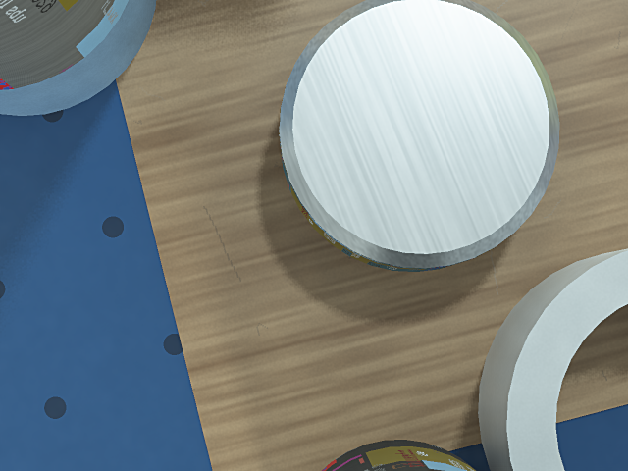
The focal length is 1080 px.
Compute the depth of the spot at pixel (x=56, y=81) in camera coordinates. 32.4cm
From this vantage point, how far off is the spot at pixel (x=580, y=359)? 35.4cm
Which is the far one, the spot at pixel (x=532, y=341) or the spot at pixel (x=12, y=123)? the spot at pixel (x=12, y=123)
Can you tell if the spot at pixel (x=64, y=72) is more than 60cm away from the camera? no
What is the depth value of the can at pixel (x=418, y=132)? 32.3cm
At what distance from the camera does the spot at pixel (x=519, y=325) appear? 32.7cm
